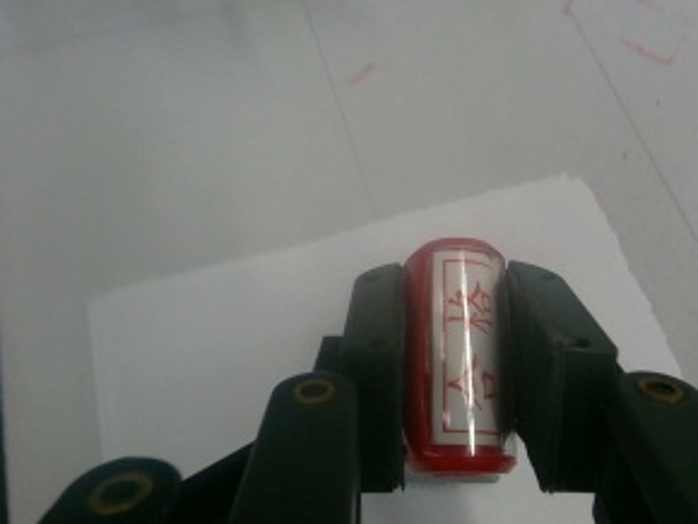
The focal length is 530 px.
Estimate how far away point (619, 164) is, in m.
0.168
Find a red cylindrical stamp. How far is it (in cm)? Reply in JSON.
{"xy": [456, 380], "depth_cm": 8.6}
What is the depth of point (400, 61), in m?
0.178
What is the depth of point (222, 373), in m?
0.137
